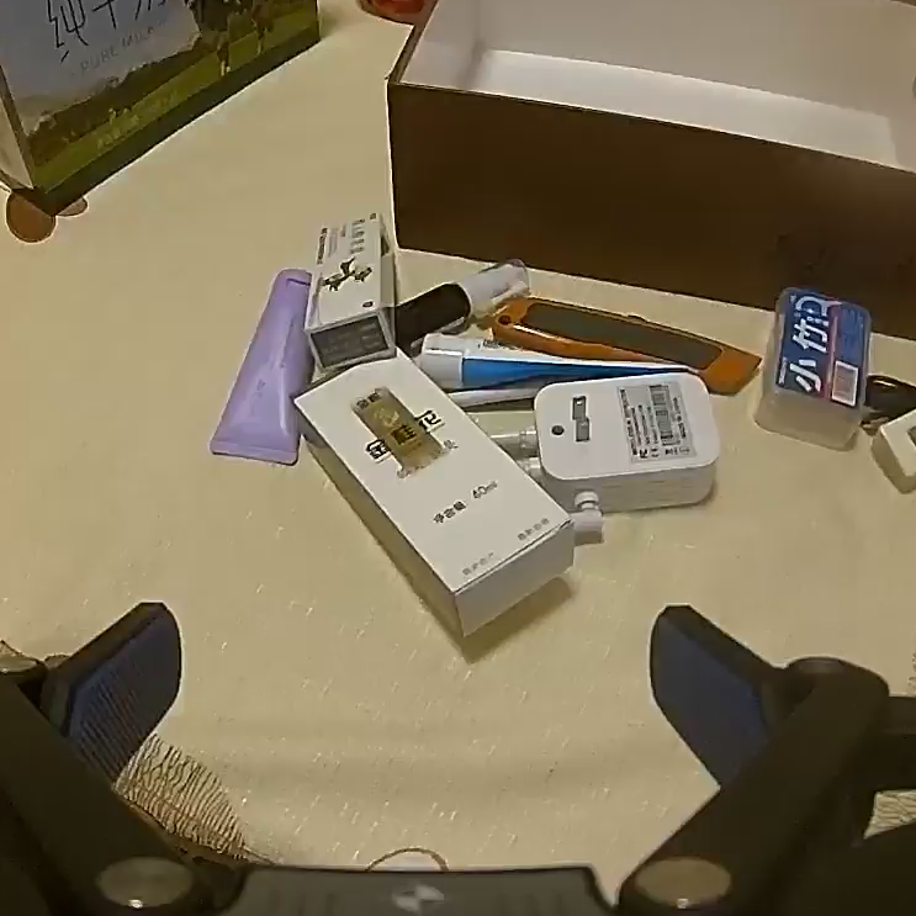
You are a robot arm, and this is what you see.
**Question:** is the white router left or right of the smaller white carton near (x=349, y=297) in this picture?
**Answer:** Right

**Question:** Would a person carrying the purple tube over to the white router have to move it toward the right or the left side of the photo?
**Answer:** Right

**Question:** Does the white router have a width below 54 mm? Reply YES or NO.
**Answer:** NO

